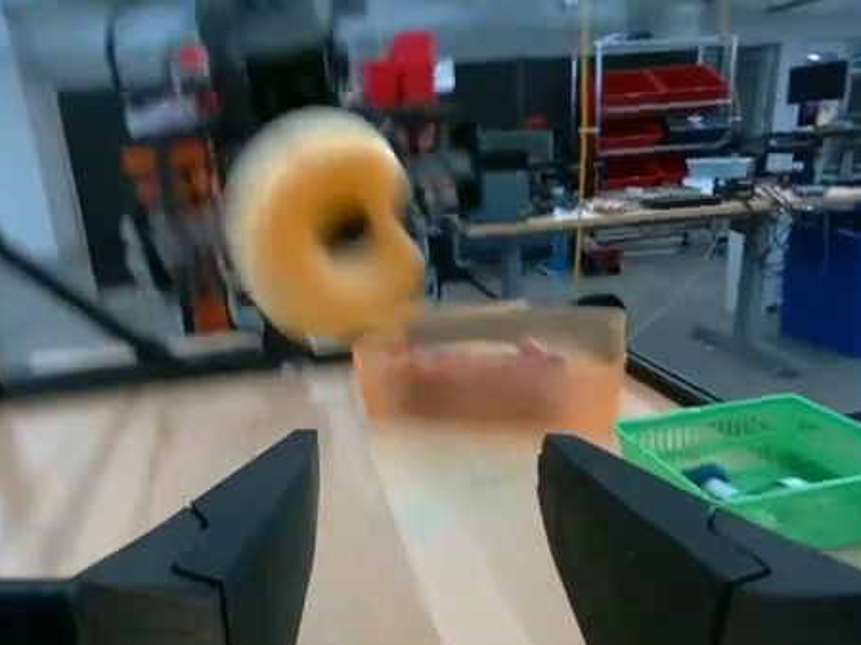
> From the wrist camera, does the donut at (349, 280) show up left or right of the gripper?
left
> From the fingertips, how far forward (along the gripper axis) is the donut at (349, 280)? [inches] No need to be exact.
6
